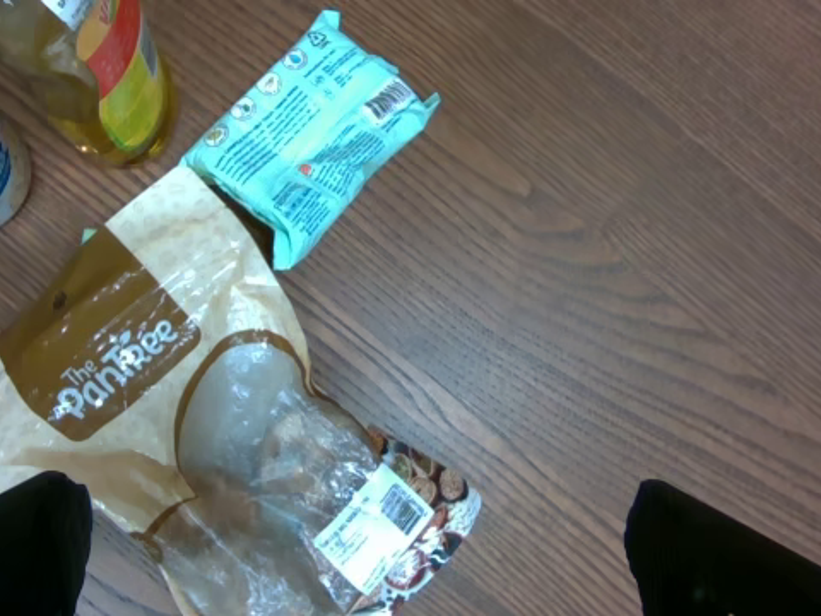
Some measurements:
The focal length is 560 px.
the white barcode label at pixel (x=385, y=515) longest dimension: 49 millimeters
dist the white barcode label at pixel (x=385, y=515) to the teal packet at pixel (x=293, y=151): 178 millimeters
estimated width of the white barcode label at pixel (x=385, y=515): 34 millimeters
